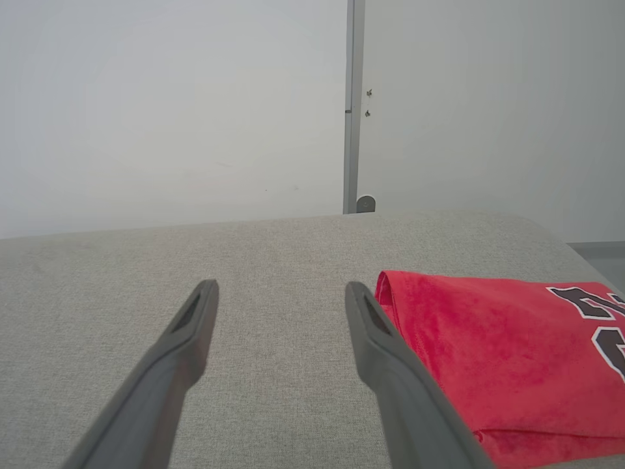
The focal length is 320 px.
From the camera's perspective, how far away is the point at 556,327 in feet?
0.82

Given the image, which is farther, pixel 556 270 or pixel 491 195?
pixel 491 195

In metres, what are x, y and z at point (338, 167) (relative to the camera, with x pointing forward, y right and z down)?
(0.669, 0.052, -0.136)

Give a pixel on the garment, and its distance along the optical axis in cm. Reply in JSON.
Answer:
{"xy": [512, 352], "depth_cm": 24.1}

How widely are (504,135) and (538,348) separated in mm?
613

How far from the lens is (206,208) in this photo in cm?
70.3

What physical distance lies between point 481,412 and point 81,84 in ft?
2.43

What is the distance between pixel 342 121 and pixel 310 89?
84 millimetres

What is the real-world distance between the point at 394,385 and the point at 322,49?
0.59 m

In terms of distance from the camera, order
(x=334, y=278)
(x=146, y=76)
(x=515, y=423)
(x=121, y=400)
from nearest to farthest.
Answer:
1. (x=121, y=400)
2. (x=515, y=423)
3. (x=334, y=278)
4. (x=146, y=76)

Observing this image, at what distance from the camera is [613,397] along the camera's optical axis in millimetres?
218

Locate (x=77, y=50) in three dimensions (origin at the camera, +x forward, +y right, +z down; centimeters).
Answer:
(51.5, -41.3, -32.5)

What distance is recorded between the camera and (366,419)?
0.762ft

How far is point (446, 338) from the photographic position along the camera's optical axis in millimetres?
256

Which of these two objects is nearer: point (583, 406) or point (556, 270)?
point (583, 406)

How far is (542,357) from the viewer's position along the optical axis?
0.24m

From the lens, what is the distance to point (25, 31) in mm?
484

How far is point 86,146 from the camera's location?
23.94 inches
